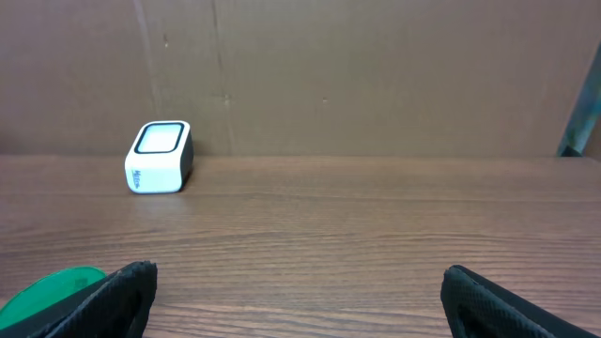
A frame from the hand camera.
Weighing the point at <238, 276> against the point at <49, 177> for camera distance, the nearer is the point at <238, 276>.
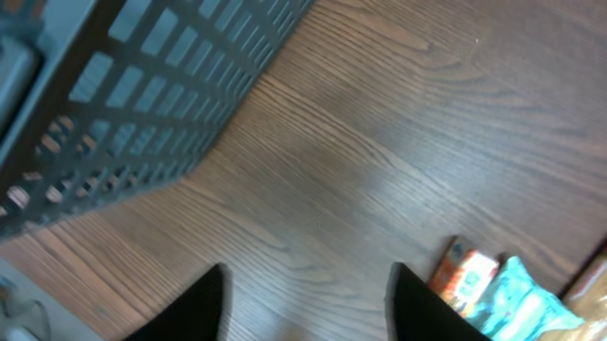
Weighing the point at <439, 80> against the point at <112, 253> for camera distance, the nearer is the point at <439, 80>.
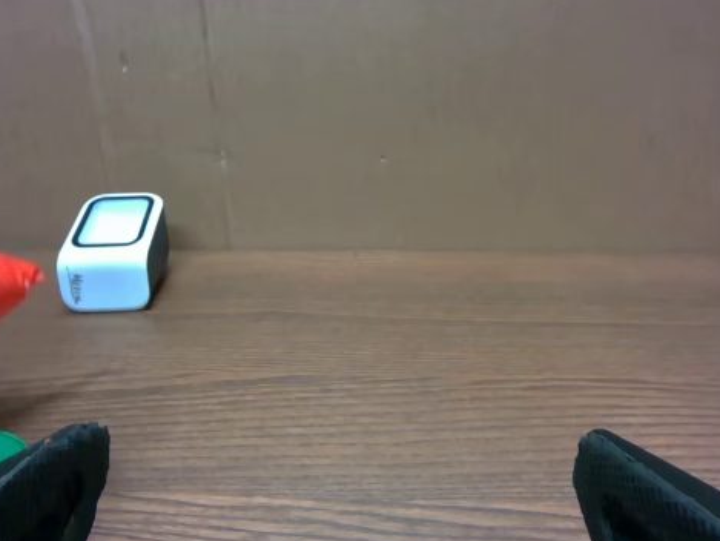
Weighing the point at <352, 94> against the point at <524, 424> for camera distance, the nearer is the point at <524, 424>.
